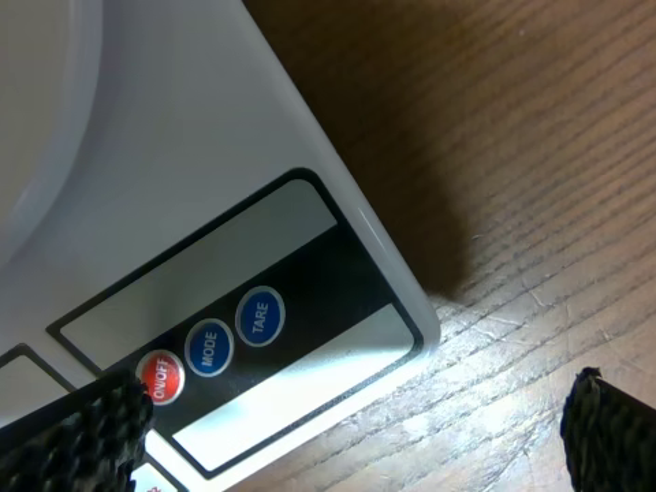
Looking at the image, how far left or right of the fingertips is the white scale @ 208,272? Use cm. 3.2 to the left
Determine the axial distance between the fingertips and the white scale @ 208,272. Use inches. 0.5
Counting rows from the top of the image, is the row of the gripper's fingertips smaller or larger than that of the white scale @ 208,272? larger
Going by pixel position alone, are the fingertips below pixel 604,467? no
